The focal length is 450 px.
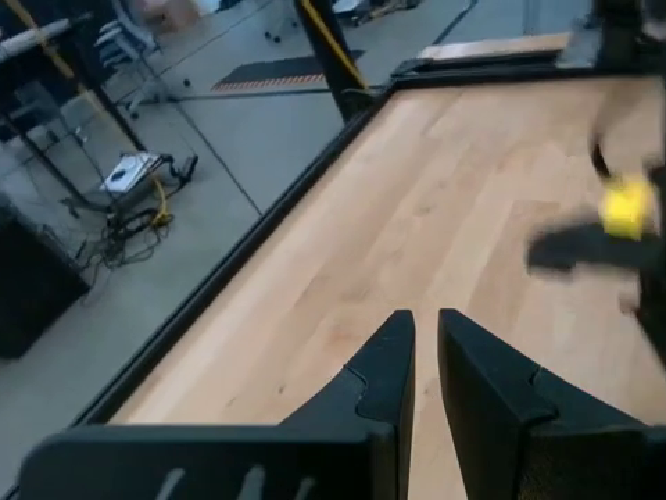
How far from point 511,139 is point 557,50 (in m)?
0.24

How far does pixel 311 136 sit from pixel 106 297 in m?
1.44

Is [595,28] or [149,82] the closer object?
[595,28]

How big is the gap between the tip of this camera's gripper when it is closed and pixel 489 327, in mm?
316

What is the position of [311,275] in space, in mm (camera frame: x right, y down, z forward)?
(-24, 30, 537)

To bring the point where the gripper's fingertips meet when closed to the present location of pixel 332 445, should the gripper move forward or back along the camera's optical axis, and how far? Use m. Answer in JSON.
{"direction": "back", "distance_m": 0.073}

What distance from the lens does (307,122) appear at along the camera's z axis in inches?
115.67

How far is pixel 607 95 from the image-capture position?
1.919ft

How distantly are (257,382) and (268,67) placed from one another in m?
4.01

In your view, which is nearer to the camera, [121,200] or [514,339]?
[514,339]

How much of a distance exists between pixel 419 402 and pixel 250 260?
12.42 inches

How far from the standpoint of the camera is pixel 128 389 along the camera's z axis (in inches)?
19.64

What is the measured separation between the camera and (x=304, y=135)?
111.57 inches

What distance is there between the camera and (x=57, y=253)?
2433 mm

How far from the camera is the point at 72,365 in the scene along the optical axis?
2.10 m

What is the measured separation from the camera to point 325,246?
22.34 inches

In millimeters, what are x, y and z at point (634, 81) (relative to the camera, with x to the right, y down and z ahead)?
(423, -237, 587)

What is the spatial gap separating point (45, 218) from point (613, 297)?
138.75 inches

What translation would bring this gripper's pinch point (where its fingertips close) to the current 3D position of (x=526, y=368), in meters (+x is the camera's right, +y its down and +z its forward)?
(0.010, -0.001, -0.037)

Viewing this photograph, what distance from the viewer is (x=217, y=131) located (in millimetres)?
3372

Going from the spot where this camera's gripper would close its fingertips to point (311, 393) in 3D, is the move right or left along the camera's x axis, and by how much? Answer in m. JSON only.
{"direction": "left", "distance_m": 0.041}

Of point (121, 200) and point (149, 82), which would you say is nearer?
point (121, 200)

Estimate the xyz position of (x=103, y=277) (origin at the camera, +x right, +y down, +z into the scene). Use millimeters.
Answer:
(-1240, 148, 2572)

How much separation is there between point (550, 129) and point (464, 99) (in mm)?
182

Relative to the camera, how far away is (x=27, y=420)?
1948 mm

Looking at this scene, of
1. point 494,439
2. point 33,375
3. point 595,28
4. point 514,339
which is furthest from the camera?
point 33,375

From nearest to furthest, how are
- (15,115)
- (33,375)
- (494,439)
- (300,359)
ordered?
(494,439) < (300,359) < (33,375) < (15,115)
